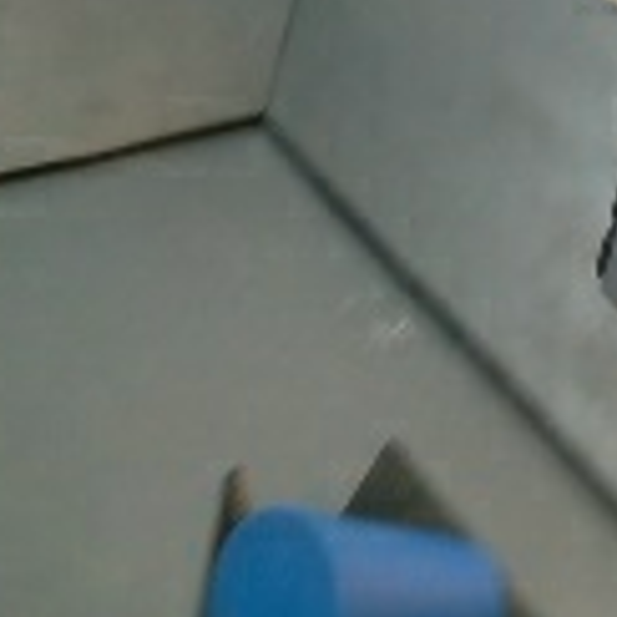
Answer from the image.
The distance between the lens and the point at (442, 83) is 53.7 cm.
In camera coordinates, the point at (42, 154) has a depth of 48.6 cm.
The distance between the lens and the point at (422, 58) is 54.9 cm.
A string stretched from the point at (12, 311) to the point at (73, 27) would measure 15.3 cm.
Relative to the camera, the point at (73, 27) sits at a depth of 49.8 cm.
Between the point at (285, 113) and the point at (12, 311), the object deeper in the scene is the point at (285, 113).
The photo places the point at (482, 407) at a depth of 46.2 cm.
